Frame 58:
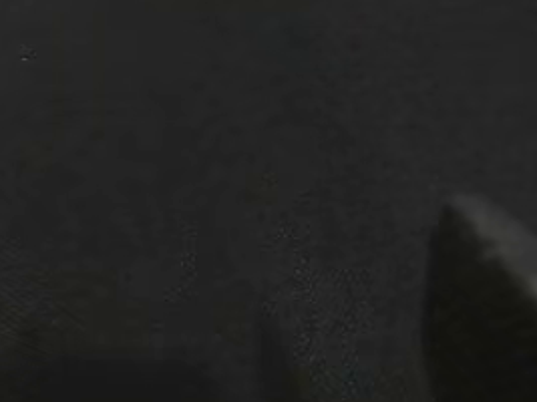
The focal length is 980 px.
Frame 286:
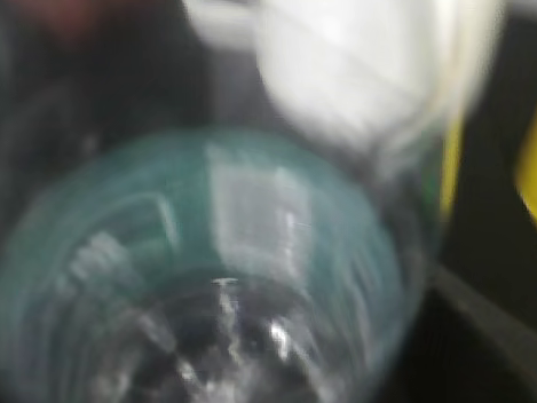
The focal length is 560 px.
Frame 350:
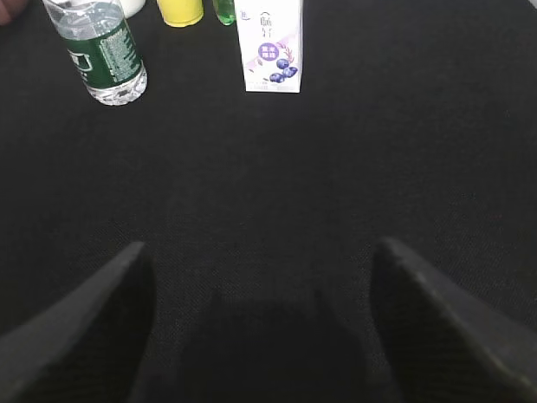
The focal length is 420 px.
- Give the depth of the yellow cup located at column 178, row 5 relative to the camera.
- 45.0cm
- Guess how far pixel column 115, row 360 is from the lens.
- 9.3cm
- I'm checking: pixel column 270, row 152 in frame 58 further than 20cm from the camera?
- yes
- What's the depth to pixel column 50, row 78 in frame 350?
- 42.7cm
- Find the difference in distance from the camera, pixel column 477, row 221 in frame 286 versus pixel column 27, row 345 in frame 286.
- 7.4cm
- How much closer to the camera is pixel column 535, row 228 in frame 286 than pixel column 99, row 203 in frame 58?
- 14.9cm
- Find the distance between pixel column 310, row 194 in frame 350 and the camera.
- 32.7cm
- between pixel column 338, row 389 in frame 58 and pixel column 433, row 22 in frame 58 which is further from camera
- pixel column 433, row 22 in frame 58
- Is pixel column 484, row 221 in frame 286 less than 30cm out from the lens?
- yes
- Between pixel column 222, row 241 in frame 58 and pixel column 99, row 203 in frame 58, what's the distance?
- 4.0cm
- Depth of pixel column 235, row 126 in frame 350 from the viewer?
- 37.4cm
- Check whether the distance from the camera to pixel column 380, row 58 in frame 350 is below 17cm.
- no
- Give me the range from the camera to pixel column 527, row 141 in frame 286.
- 17.2cm
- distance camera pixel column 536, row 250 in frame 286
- 15.4cm
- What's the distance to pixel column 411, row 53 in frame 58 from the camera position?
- 33.9cm
